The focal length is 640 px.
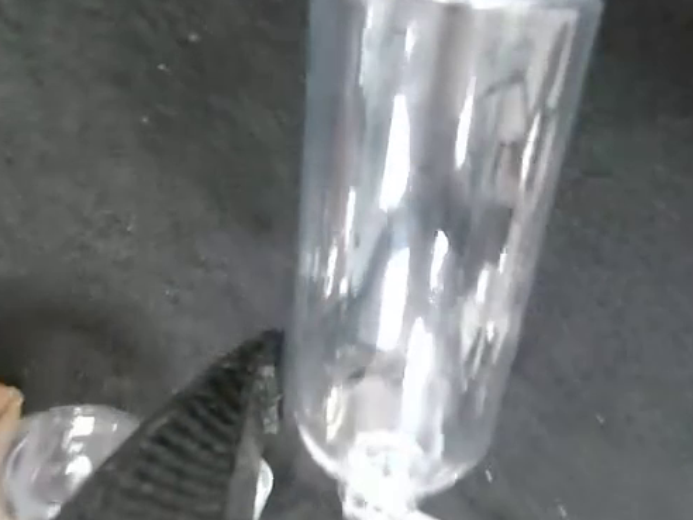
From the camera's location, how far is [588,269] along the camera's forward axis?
13.3 centimetres

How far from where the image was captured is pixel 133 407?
16.3 cm

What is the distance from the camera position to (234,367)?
0.452 ft

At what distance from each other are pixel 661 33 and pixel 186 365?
12.1 cm

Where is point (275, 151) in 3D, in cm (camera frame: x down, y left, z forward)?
(-2.1, 1.4, 12.6)

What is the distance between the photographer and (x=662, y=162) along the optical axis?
0.120 meters

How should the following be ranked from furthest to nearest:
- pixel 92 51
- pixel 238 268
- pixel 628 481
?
pixel 628 481, pixel 238 268, pixel 92 51

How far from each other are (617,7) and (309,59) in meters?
0.054

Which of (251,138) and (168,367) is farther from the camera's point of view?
(168,367)

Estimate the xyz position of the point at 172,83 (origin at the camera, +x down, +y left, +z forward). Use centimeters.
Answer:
(-3.3, 3.3, 12.2)

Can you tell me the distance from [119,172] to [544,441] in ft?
0.383

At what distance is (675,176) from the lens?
12.1 centimetres

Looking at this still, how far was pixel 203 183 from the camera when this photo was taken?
0.430 ft

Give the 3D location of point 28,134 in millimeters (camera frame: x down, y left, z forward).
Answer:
(-25, 63, 130)

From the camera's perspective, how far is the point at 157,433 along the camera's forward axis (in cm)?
11.9

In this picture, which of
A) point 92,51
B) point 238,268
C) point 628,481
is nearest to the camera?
point 92,51

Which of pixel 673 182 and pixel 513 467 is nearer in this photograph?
pixel 673 182

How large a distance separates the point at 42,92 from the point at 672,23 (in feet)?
0.377

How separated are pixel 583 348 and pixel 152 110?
104mm

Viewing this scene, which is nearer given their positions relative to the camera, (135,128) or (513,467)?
(135,128)

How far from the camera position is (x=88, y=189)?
13.4 cm

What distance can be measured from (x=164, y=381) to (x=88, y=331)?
2.1 cm

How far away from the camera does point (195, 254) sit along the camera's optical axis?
140mm
